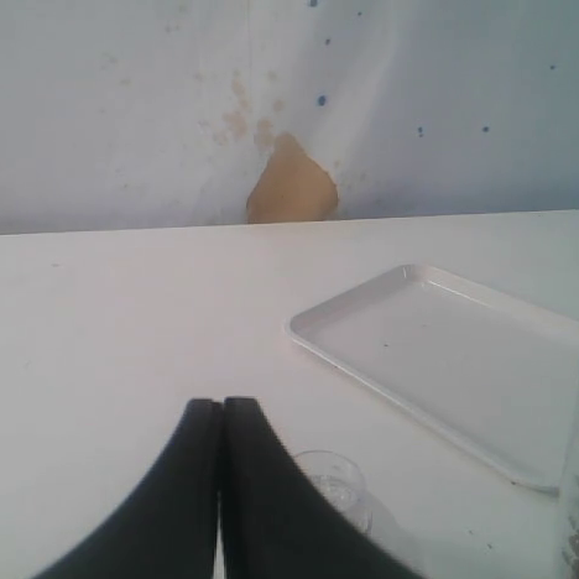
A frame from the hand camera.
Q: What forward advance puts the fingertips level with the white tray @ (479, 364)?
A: About 296 millimeters.
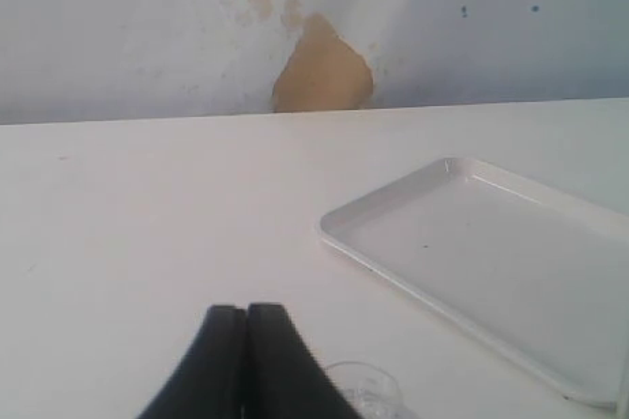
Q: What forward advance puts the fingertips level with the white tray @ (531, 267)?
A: About 297 millimeters.
